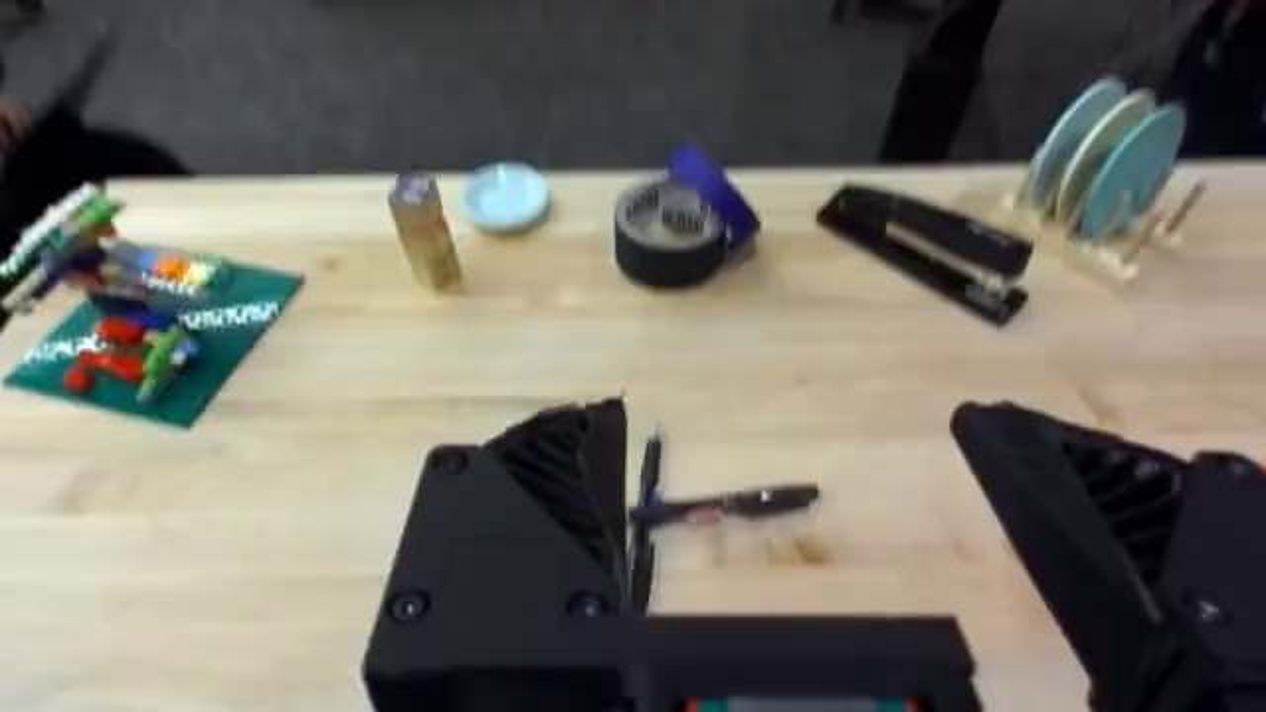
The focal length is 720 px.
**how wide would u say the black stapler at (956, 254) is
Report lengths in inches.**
2.3 inches wide.

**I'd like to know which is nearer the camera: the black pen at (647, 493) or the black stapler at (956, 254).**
That's the black pen.

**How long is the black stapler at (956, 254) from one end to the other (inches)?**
It measures roughly 6.8 inches.

